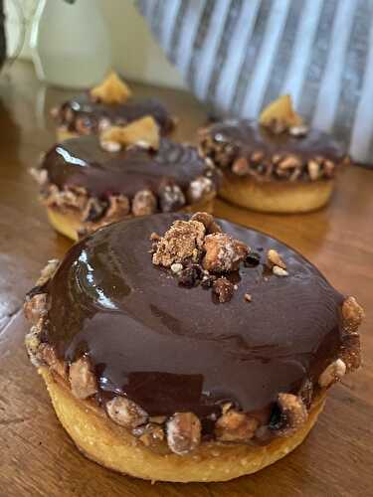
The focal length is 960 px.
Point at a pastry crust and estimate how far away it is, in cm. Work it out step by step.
Position in the image: (162, 464)
Endpoints: (65, 428), (285, 454)
Span in pixels = √((285 − 65)² + (454 − 428)²) = 222 px
Real span ≈ 6.0 cm
Distance = focal length × real span ÷ span in pixels = 960 × 6.0 ÷ 222 = 25.9 cm
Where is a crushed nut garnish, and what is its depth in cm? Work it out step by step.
Position in the image: (201, 254)
Endpoints: (164, 235), (237, 284)
Span in pixels = √((237 − 164)² + (284 − 235)²) = 88 px
Real span ≈ 2.5 cm
Distance = focal length × real span ÷ span in pixels = 960 × 2.5 ÷ 88 = 27.3 cm
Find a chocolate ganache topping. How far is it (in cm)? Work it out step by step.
Position in the image: (192, 324)
Endpoints: (49, 303), (338, 345)
Span in pixels = √((338 − 49)² + (345 − 303)²) = 292 px
Real span ≈ 7.8 cm
Distance = focal length × real span ÷ span in pixels = 960 × 7.8 ÷ 292 = 25.6 cm
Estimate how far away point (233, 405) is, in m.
0.244
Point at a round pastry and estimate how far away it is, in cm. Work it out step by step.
Position in the image: (189, 347)
Endpoints: (28, 335), (359, 356)
Span in pixels = √((359 − 28)² + (356 − 335)²) = 332 px
Real span ≈ 8.9 cm
Distance = focal length × real span ÷ span in pixels = 960 × 8.9 ÷ 332 = 25.7 cm
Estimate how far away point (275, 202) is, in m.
0.405
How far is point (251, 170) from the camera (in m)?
0.395
